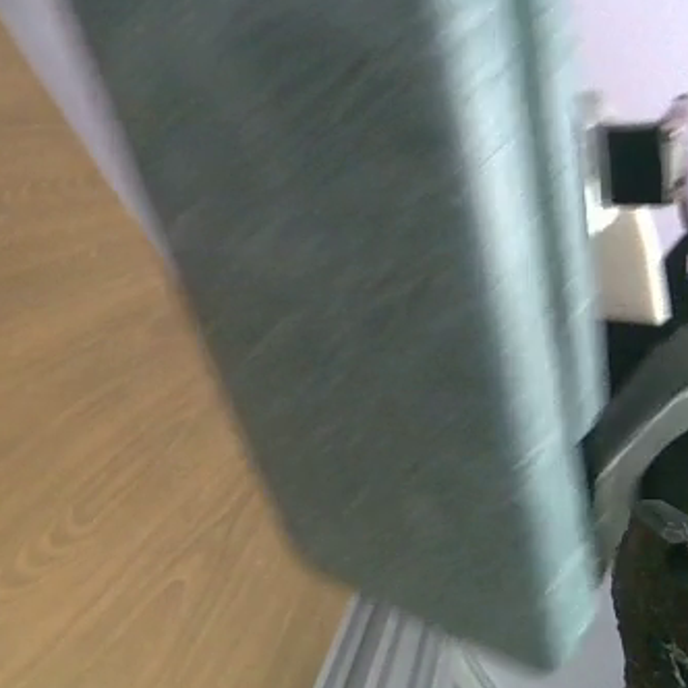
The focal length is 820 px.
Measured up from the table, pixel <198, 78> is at 11.8 inches.
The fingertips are 11.2 inches off the table.
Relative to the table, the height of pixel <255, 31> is 12.3 inches.
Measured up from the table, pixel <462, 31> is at 13.1 inches.
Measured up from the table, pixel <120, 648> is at 0.0 inches.
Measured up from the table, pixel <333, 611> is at 0.0 inches.
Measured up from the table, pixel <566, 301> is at 12.7 inches.
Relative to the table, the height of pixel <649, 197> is 13.5 inches.
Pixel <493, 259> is 12.6 inches above the table.
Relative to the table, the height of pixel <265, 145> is 11.9 inches.
